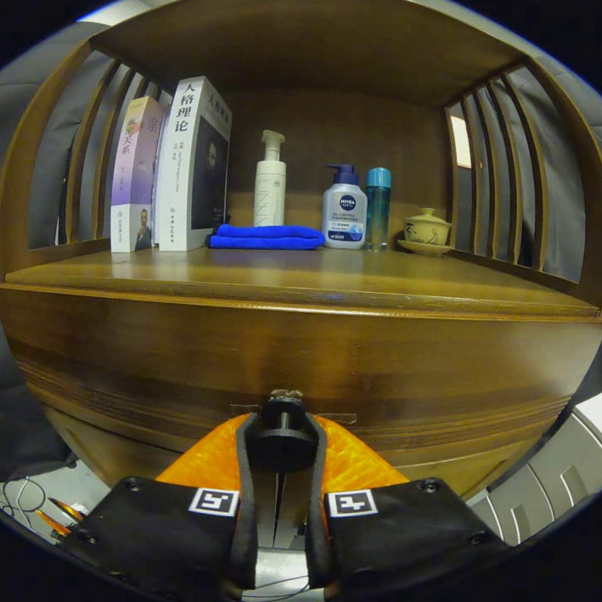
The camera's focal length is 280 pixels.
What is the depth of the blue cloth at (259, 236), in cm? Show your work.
True size ≈ 13.5 cm
Edges: (210, 236), (324, 238)
Apparent size = √((324 - 210)² + (238 - 236)²) = 114 px
Depth = focal length · true size / apparent size = 280 · 13.5 / 114 = 33.2 cm
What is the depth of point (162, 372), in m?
0.145
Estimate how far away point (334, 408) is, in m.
0.143
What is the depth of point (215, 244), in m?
0.303
